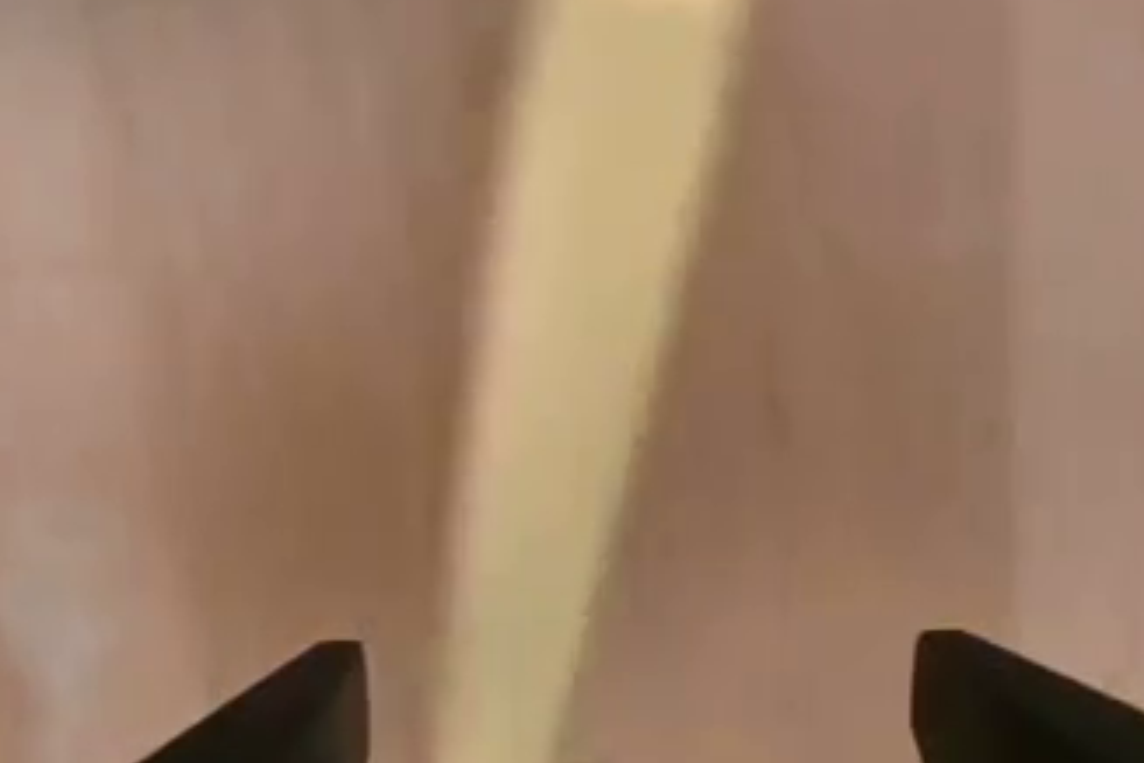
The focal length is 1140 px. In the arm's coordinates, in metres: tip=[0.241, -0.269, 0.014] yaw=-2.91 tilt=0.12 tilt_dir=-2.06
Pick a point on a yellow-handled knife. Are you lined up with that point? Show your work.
Yellow-handled knife: at (554, 428)
Where the gripper would land: (604, 603)
Offset right in the picture ≈ -0.006 m
Offset up in the picture ≈ 0.021 m
Picture right, in the arm's axes = (cos(yaw), sin(yaw)) = (cos(-2.91), sin(-2.91)) = (-0.973, -0.230)
Picture up, in the arm's axes = (-sin(yaw), cos(yaw)) = (0.230, -0.973)
Move = offset right × picture right + offset up × picture up = -0.006 × (-0.973, -0.230) + 0.021 × (0.230, -0.973) = (0.011, -0.019) m
Goal = tip + move = (0.241, -0.269) + (0.011, -0.019) = (0.252, -0.288) m
Distance to move = √(0.011² + (-0.019)²) = 0.022 m
Lined up (within 0.02 m)? 0.022 ≥ 0.02, so no
